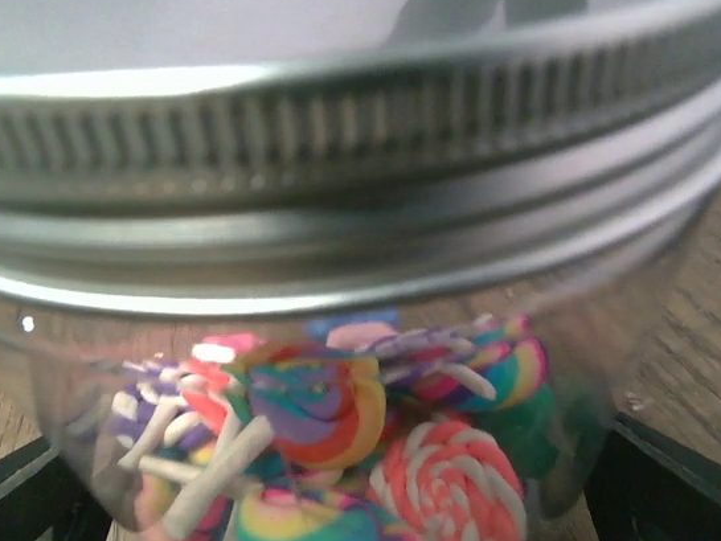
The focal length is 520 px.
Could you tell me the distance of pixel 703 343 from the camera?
13.3cm

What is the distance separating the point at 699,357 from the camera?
0.427 ft

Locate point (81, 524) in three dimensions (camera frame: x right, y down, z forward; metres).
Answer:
(-0.045, 0.041, 0.082)

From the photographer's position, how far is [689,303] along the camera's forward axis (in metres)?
0.14

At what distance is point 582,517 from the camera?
104 millimetres

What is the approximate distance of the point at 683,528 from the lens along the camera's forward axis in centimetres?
7.0

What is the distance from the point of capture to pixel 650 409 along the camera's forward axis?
0.394ft

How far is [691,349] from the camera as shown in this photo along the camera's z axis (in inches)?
5.19

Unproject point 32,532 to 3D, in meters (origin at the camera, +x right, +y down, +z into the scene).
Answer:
(-0.045, 0.036, 0.069)

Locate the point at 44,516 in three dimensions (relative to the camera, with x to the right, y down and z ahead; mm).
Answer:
(-45, 35, 72)

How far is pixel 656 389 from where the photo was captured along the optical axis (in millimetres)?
124

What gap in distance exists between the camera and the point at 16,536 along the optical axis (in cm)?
6.6
